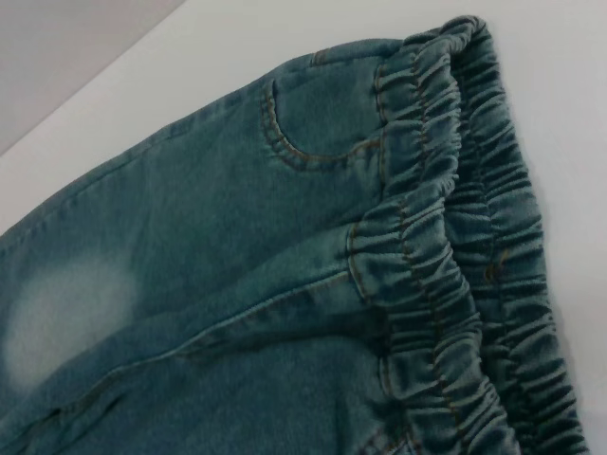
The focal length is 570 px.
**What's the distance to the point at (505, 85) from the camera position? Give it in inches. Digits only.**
10.5

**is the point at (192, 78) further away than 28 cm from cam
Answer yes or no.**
Yes

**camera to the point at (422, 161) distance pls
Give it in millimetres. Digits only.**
258

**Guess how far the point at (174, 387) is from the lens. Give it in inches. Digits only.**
12.6

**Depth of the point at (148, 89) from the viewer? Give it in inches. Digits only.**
18.3

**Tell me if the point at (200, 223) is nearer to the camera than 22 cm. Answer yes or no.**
No

